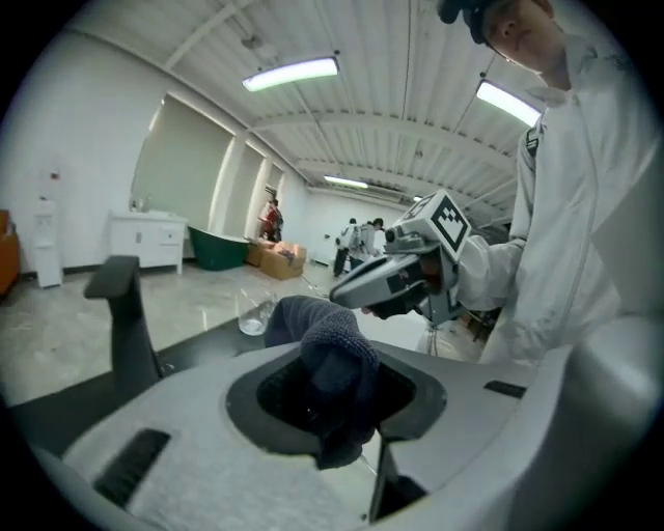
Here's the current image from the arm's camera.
Give the depth of the surface at (308, 230) relative to the camera. In meters, please. Roughly is fine. 5.0
The surface at (330, 354) vs the surface at (201, 268), which is nearer the lens? surface at (330, 354)
How far does the camera sit from the surface at (254, 182) (meters)? Roughly is fine. 3.2
For the log: distance between the surface at (231, 148) and the surface at (308, 230) (meters)? Roughly is fine. 3.2
Does the camera see the surface at (201, 235) from a shorter distance than the surface at (433, 223)? No.
What's the distance from my viewpoint to the surface at (231, 148) (meters)? Roughly is fine. 2.3
Tell me how far it is between the surface at (201, 235) and the surface at (254, 182). In meters, please. Roughly is fine. 1.9
